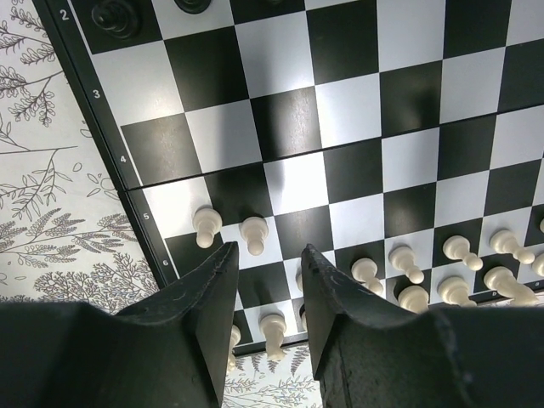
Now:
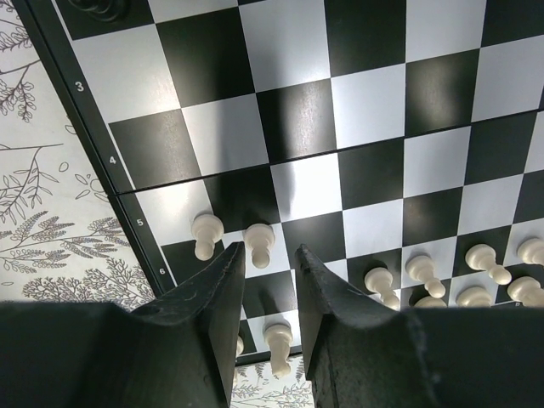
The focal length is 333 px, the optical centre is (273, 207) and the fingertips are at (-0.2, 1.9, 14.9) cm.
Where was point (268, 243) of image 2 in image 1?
[262, 234]
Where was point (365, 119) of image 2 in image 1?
[346, 121]
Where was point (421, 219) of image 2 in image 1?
[400, 212]
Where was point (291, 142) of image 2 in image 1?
[281, 142]
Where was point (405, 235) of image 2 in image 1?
[387, 228]
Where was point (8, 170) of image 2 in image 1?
[27, 170]
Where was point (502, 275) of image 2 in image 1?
[474, 262]
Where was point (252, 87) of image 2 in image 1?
[246, 93]
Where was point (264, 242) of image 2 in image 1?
[259, 233]
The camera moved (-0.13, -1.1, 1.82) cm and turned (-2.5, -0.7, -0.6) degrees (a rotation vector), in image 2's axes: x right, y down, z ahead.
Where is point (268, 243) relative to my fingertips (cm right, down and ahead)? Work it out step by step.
Match in image 1: (262, 234)
Lens distortion: small
Without the rotation = (262, 234) rotated by (2.5, 0.7, 0.6) degrees = (266, 219)
Shift in y = 219 − 243 = -24 px
Pixels from centre = 219 − 207 = 12 px
Depth = (focal length × move down − pixels from centre × move ahead) / shift = (333 × (-1.1) − 12 × 1.82) / (-24) = (-366.3 − 21.84) / (-24) = -388.14 / (-24) = 16.2 cm
Right of the camera = (x − centre x) × depth / focal length = (268 − 273) × 16.2 / 333 = -0.2 cm
Down from the camera = (y − centre y) × depth / focal length = (243 − 207) × 16.2 / 333 = 1.8 cm
From the fingertips = (right, down, depth) − fingertips = (-0.2, 1.8, 16.2) − (-0.2, 1.9, 14.9) = (0.0, -0.1, 1.3) cm
Between the fingers? maybe
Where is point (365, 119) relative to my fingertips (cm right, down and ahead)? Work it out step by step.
Match in image 1: (346, 121)
Lens distortion: small
Without the rotation = (346, 121) rotated by (2.5, 0.7, 0.6) degrees = (352, 106)
Shift in x = 352 − 365 = -13 px
Pixels from centre = 352 − 273 = 79 px
Depth = (focal length × move right − pixels from centre × move ahead) / shift = (333 × (-0.13) − 79 × 1.82) / (-13) = (-43.29 − 143.78) / (-13) = -187.07 / (-13) = 14.4 cm
Right of the camera = (x − centre x) × depth / focal length = (365 − 273) × 14.4 / 333 = 4.0 cm
Down from the camera = (y − centre y) × depth / focal length = (119 − 207) × 14.4 / 333 = -3.8 cm
From the fingertips = (right, down, depth) − fingertips = (4.0, -3.8, 14.4) − (-0.2, 1.9, 14.9) = (4.2, -5.7, -0.5) cm
Between the fingers? no
